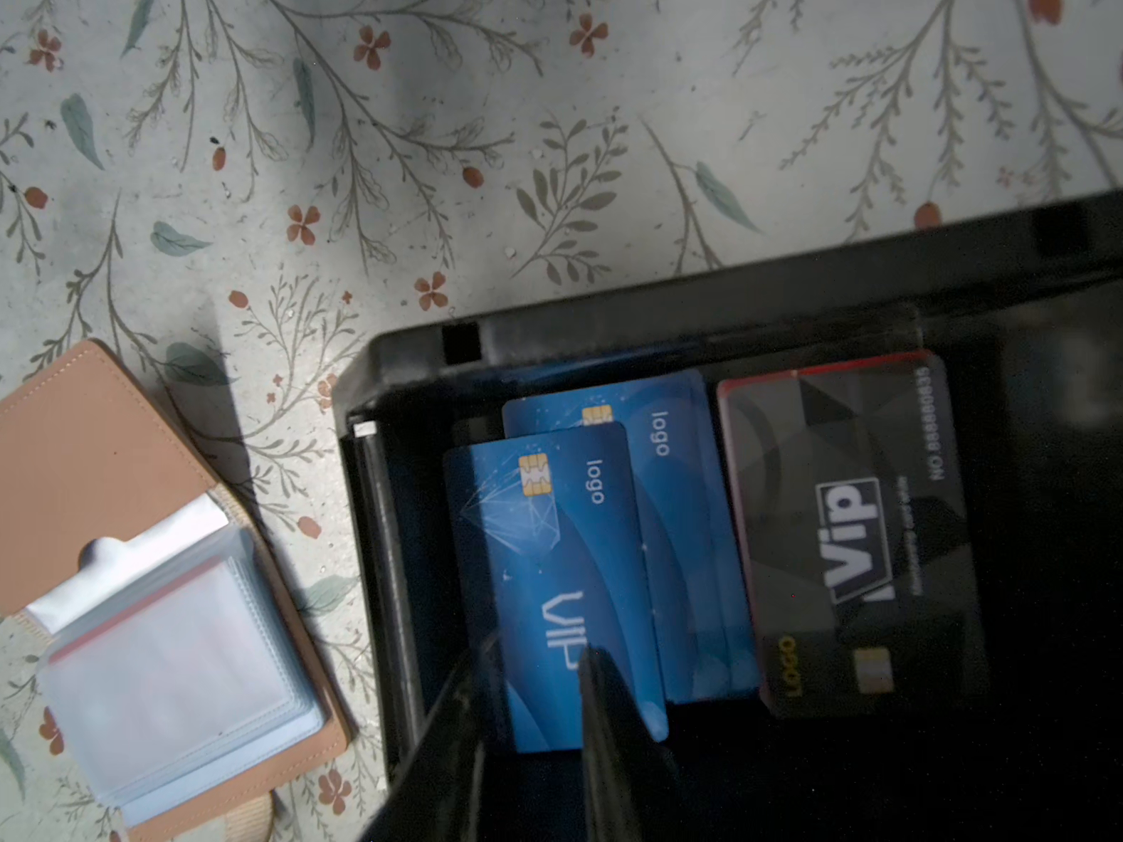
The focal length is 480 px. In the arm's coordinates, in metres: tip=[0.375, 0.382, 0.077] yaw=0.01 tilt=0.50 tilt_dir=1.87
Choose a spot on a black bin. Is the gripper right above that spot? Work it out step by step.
Black bin: pixel (618, 313)
Spot straight below the gripper: (556, 593)
Offset right in the image ≈ 0.016 m
Offset up in the image ≈ 0.064 m
Image right, in the arm's axes = (cos(yaw), sin(yaw)) = (cos(0.01), sin(0.01)) = (1.000, 0.010)
Image up, in the arm's axes = (-sin(yaw), cos(yaw)) = (-0.010, 1.000)
Move = offset right × image right + offset up × image up = 0.016 × (1.000, 0.010) + 0.064 × (-0.010, 1.000) = (0.015, 0.064) m
New position = tip + move = (0.375, 0.382) + (0.015, 0.064) = (0.390, 0.446) m
Length of the move = √(0.015² + 0.064²) = 0.066 m
Lined up (within 0.02 m)? 0.066 ≥ 0.02, so no
